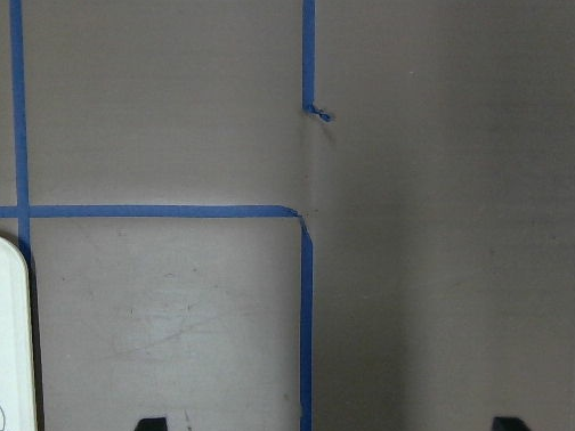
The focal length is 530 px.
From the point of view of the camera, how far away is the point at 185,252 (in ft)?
1.477

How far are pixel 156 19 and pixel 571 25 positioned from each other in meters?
0.341

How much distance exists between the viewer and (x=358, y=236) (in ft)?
1.475

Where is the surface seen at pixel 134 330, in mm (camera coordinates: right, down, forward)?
(-132, 99, 454)

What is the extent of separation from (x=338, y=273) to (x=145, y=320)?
171 millimetres

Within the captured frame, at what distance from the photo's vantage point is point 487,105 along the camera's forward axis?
444 mm

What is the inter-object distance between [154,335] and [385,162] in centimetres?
24.6

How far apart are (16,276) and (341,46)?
333 millimetres

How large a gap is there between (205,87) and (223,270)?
15.4 centimetres

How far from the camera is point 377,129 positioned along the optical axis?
445 mm

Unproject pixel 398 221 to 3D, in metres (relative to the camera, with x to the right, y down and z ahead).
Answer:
(0.095, 0.005, 0.449)

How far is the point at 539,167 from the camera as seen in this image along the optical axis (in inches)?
17.60

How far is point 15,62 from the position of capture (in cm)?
44.2

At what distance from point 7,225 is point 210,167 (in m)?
0.178

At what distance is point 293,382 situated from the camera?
456mm

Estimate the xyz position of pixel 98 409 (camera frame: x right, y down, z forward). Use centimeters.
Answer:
(-16.5, 17.0, 45.7)

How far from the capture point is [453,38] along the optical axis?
44.2 centimetres

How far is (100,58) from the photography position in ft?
1.451
